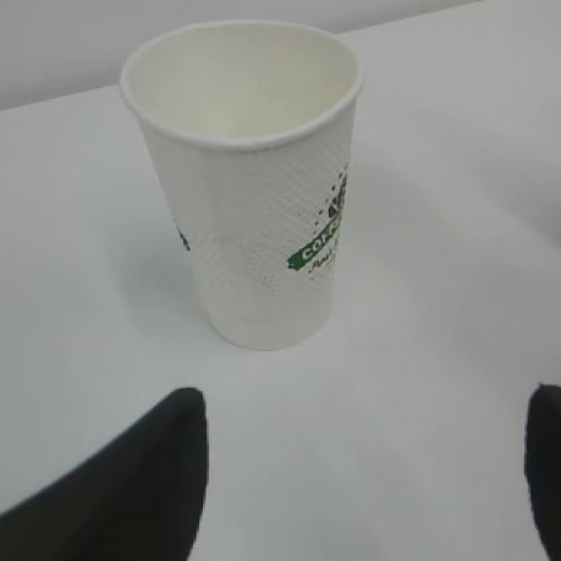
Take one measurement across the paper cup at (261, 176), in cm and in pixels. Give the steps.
Physical span ≈ 6.7 cm
Endpoints: (171, 211), (350, 142)
Apparent span = √((350 − 171)² + (211 − 142)²) = 192 px
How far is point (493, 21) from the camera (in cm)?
53.9
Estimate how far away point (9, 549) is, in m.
0.07
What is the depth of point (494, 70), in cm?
46.7
